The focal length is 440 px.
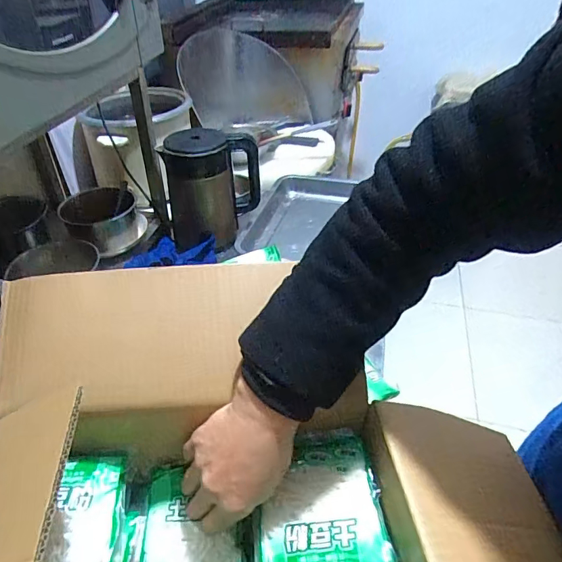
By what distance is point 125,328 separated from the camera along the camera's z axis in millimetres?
450

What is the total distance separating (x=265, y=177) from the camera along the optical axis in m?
1.22

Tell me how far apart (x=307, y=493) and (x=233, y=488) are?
8.7 centimetres

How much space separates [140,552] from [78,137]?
2.944 feet

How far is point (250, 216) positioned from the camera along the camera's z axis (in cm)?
100.6

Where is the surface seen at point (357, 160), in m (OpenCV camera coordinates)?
(0.323, -0.523, 1.987)

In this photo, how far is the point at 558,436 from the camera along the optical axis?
444mm

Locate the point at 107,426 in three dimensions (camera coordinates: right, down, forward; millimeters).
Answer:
(-181, 152, 435)

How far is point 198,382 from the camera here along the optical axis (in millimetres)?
439

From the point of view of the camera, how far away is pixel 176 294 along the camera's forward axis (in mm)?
465

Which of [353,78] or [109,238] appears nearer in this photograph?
[109,238]

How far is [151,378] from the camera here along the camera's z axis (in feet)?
1.42

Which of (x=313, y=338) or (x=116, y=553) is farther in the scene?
(x=116, y=553)

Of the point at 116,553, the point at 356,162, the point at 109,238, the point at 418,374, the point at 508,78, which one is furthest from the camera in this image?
the point at 356,162

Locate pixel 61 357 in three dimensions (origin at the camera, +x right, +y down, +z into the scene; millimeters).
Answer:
(-231, 80, 435)

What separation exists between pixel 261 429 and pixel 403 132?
1937mm

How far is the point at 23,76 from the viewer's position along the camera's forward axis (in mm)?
481

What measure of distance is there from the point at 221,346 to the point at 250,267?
91mm

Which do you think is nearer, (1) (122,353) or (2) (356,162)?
(1) (122,353)

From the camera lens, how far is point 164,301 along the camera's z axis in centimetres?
46.2

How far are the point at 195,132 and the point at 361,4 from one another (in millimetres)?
1191

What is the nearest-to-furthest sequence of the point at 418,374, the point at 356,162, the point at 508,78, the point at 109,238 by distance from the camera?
the point at 508,78 < the point at 109,238 < the point at 418,374 < the point at 356,162

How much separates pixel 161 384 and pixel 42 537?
0.605ft
